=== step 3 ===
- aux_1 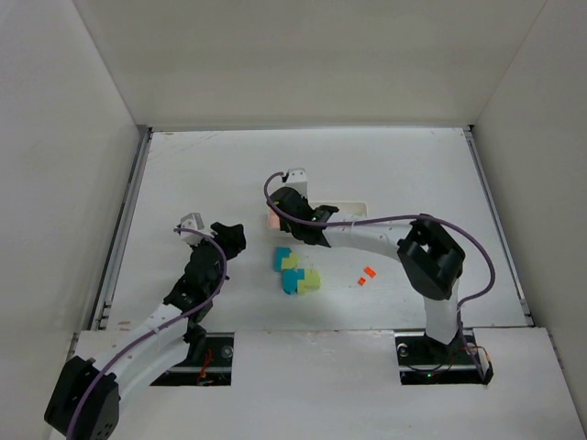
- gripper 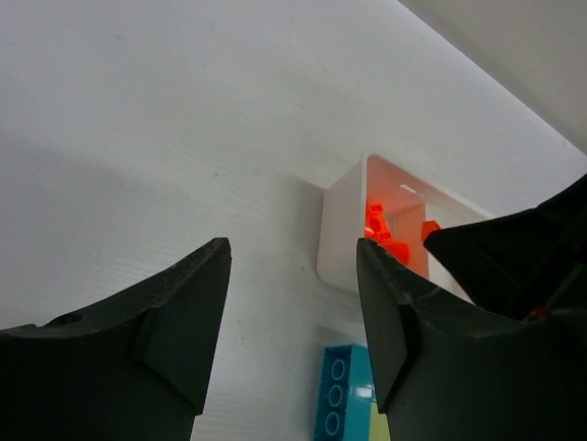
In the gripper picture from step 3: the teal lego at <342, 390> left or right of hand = right
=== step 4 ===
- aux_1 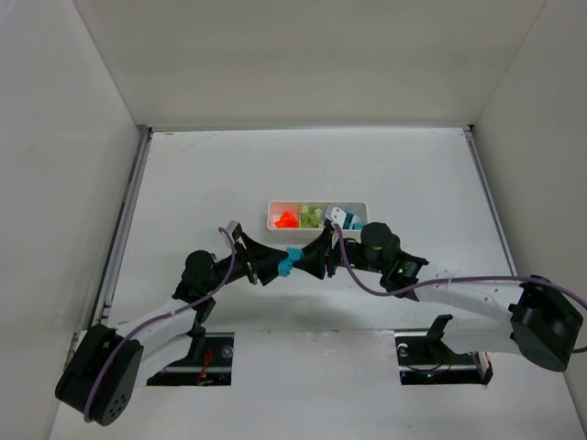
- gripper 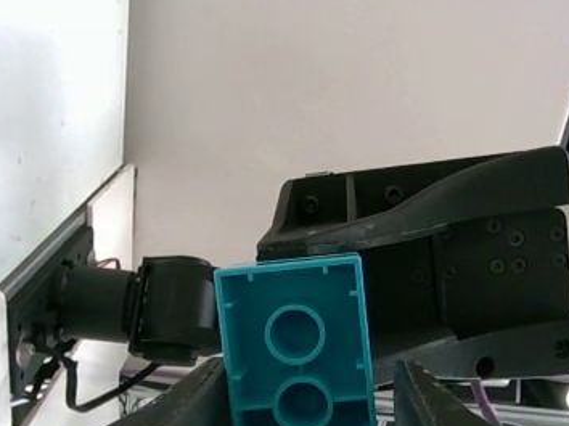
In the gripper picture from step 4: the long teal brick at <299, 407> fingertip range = 1.1 cm
